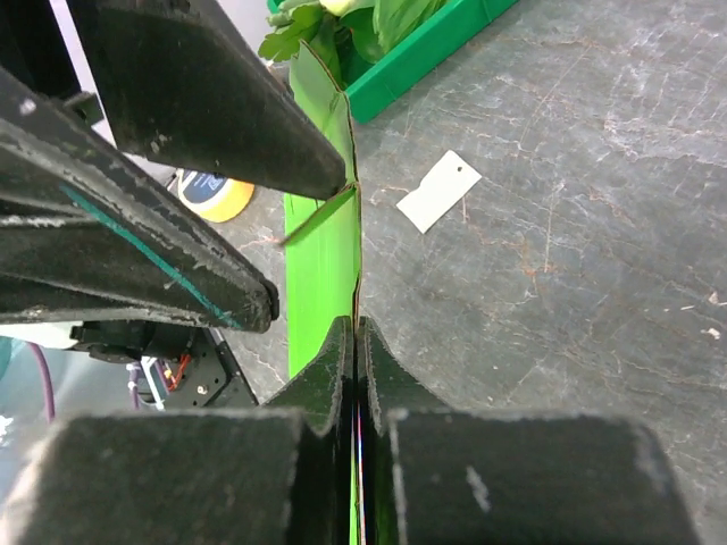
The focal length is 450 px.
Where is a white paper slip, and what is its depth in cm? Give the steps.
Position in the image: (450, 178)
Endpoints: (411, 220), (465, 163)
Span in pixels = √((465 - 411)² + (220 - 163)²) = 79 px
Physical span ≈ 7.7 cm
Distance from the camera = focal length · physical span / span in pixels = 450 · 7.7 / 79 = 43.9 cm
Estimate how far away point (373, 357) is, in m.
0.106
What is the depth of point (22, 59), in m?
0.109
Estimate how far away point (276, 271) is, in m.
0.521
